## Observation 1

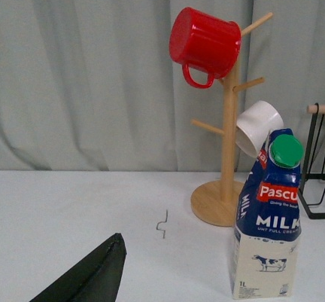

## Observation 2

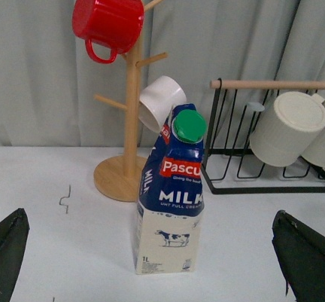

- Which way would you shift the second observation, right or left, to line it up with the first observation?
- right
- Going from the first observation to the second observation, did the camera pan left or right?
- right
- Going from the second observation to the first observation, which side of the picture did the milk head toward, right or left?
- right
